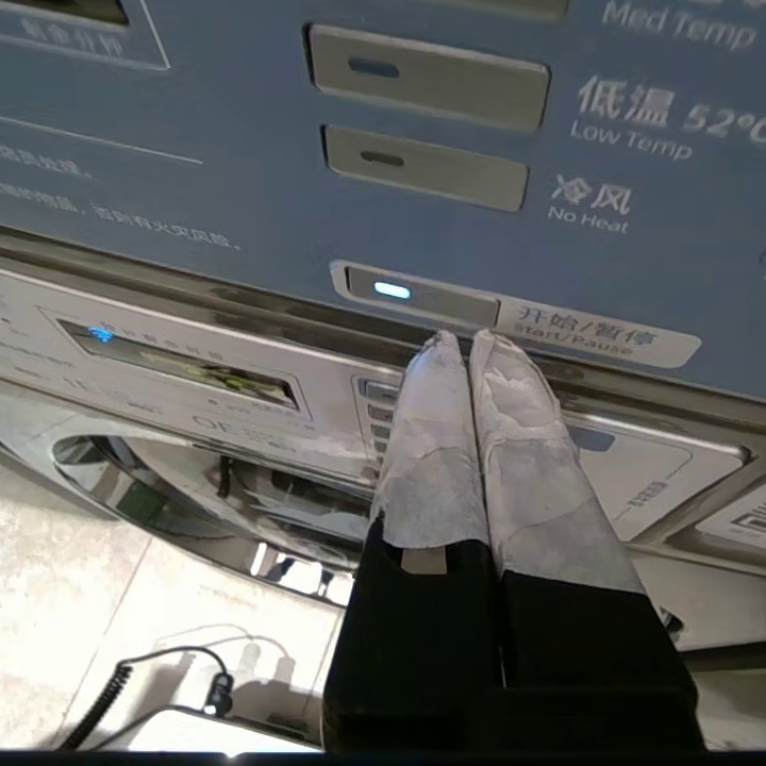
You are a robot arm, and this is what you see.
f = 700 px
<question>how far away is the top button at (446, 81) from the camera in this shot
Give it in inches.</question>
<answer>3.2in</answer>
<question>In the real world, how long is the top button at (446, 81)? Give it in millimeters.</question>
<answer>28mm</answer>
